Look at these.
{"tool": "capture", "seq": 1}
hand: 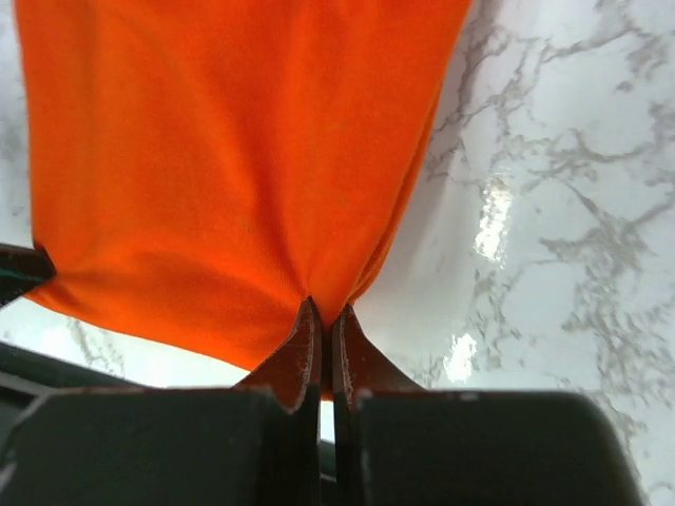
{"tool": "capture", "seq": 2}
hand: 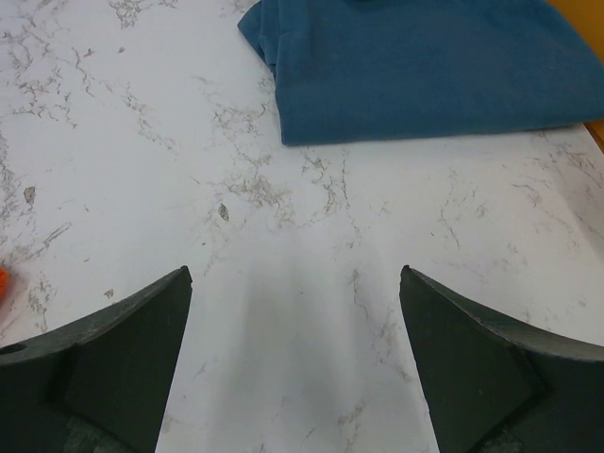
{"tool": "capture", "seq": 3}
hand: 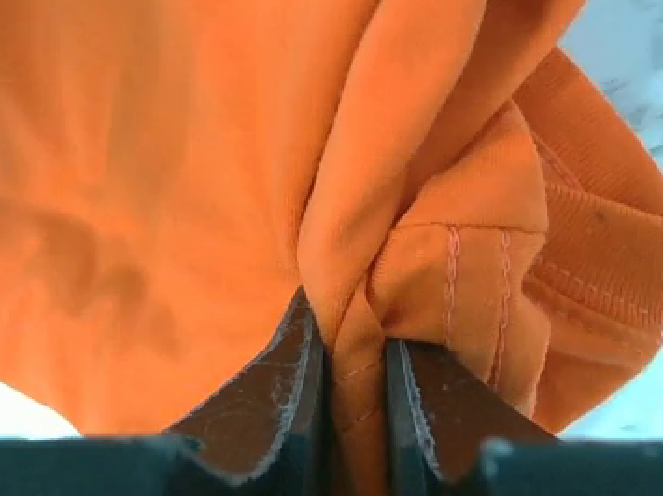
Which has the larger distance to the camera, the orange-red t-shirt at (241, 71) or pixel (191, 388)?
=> Pixel (191, 388)
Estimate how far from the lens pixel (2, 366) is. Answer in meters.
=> 0.224 meters
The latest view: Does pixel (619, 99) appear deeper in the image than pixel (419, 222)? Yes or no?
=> Yes
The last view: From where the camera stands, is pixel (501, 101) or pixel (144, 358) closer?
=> Pixel (501, 101)
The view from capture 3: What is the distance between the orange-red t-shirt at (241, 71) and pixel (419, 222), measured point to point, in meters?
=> 0.066 meters
